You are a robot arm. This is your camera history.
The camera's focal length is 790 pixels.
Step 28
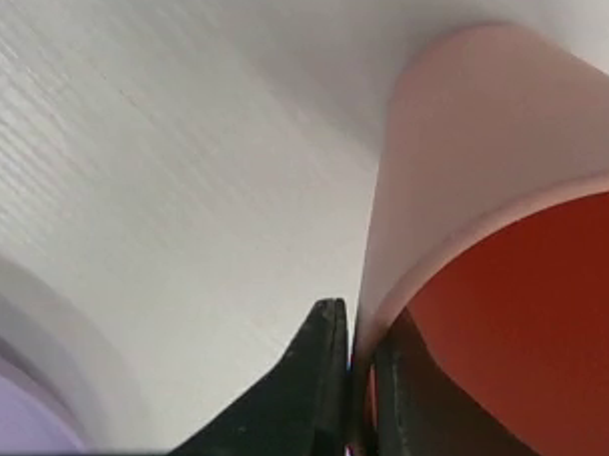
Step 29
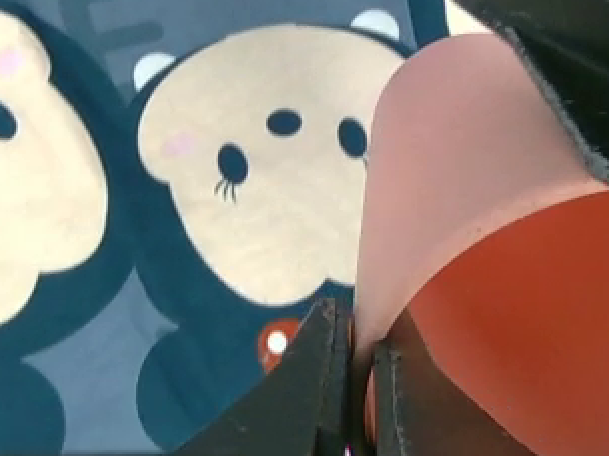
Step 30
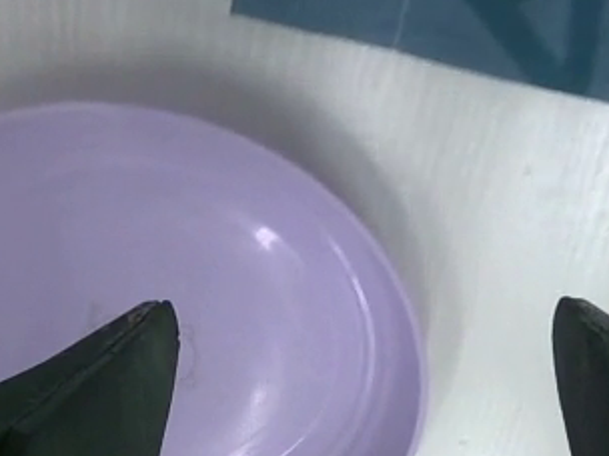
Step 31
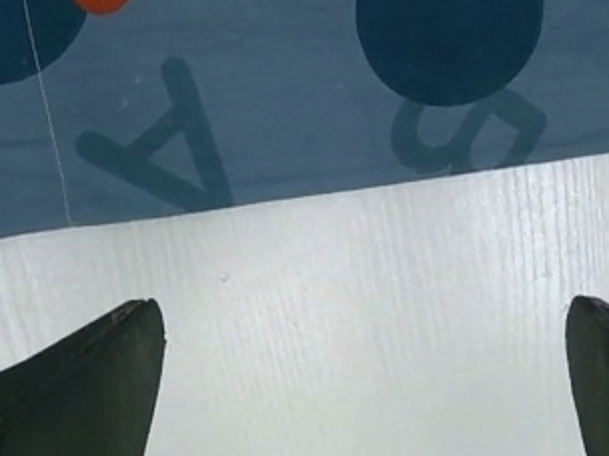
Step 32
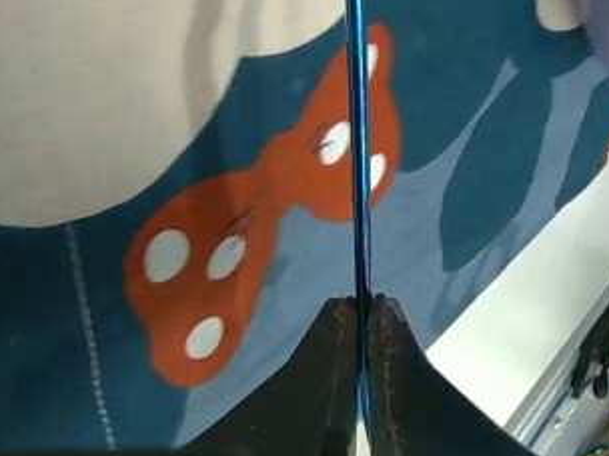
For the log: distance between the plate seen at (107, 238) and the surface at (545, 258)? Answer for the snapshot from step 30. 14.9 centimeters
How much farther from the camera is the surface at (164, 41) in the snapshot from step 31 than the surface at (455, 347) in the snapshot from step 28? 10.4 centimeters
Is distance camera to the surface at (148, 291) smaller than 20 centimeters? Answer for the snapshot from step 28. no
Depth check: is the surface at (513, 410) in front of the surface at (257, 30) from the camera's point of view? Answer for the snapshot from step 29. yes
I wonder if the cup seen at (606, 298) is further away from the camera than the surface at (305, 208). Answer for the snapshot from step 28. no
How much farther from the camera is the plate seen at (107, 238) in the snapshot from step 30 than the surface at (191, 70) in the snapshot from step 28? 5.2 centimeters
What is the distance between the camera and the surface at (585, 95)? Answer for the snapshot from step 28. 14.9 centimeters
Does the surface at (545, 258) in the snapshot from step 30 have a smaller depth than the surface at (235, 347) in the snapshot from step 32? no
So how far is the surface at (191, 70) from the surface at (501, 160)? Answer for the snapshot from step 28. 11.8 centimeters
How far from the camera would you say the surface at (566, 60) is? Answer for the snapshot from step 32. 25.4 centimeters
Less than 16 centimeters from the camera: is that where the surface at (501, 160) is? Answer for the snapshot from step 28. yes
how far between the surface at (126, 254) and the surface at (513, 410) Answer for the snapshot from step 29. 22.8 centimeters
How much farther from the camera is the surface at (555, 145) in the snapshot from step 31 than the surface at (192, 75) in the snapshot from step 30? 6.4 centimeters
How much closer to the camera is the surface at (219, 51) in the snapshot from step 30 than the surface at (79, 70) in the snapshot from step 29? 11.5 centimeters
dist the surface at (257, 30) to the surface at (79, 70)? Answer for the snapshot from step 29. 8.1 centimeters
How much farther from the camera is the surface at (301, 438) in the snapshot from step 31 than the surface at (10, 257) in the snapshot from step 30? 5.4 centimeters
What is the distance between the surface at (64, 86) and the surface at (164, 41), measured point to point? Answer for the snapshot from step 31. 4.0 centimeters
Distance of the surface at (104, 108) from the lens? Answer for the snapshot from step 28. 22.1 centimeters
